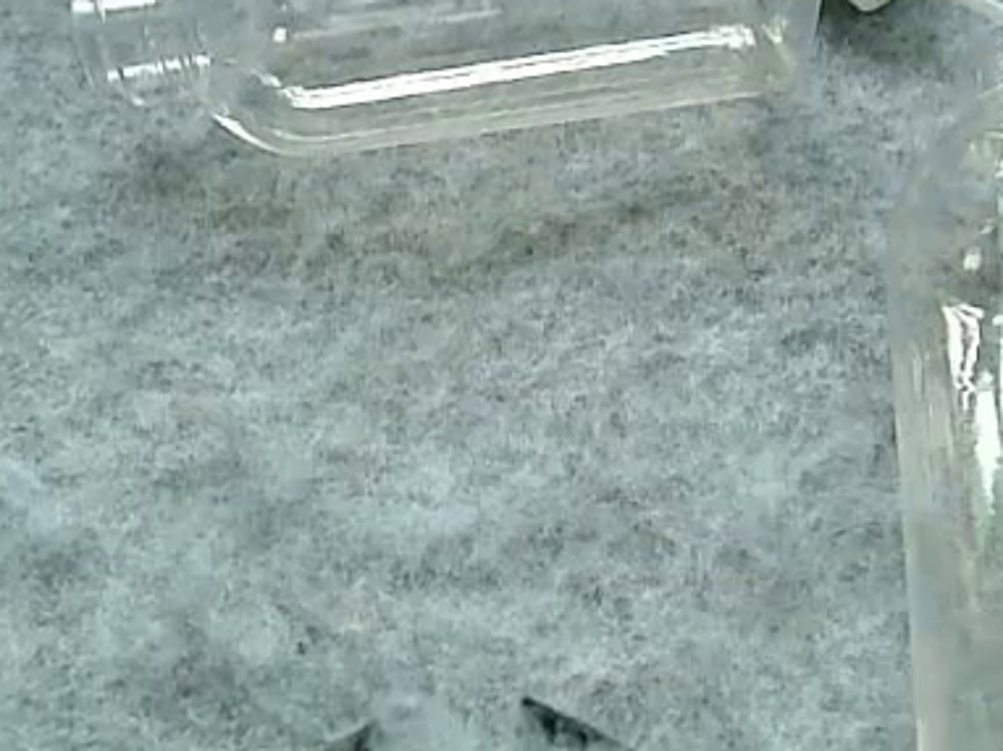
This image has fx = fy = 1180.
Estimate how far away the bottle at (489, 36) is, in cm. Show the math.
True size ~ 13.0 cm
Edges: (77, 36), (812, 36)
Size in pixels = 812 - 77 = 735 px
Depth = focal length * true size / size in pixels = 1180 * 13.0 / 735 = 20.9 cm
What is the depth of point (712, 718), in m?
0.166
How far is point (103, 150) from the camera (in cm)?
20.4
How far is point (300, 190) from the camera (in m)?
0.199
